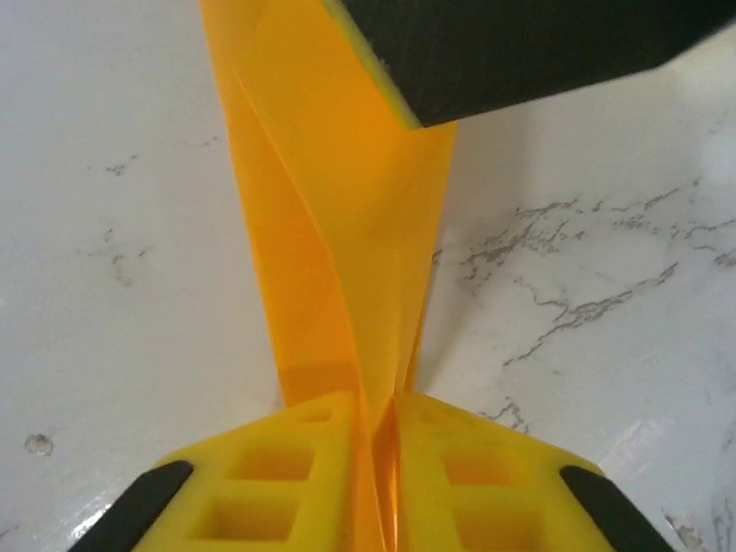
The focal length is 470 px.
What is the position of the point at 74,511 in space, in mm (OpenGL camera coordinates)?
(-55, -44, -88)

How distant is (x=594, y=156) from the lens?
4.26 inches

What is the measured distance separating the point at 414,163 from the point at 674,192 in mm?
63

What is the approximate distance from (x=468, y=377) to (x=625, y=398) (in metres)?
0.035

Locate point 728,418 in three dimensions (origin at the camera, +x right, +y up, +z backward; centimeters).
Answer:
(7.9, -3.1, -10.2)

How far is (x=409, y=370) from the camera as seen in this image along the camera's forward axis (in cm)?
9.7

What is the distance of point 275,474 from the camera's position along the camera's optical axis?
0.072 metres

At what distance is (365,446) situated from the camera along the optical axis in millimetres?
86

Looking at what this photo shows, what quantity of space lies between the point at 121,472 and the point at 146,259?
0.137 ft

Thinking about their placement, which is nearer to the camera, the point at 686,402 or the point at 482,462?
the point at 482,462

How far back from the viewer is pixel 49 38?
0.333 feet

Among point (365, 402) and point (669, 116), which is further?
point (669, 116)

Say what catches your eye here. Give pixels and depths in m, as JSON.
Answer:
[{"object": "paper", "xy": [338, 225], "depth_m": 0.094}]

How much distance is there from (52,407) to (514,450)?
0.085 meters

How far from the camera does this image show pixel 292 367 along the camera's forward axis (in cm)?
9.2

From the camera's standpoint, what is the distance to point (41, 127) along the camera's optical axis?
98 millimetres

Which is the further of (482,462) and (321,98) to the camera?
(321,98)

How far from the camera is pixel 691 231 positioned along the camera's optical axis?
10.8cm
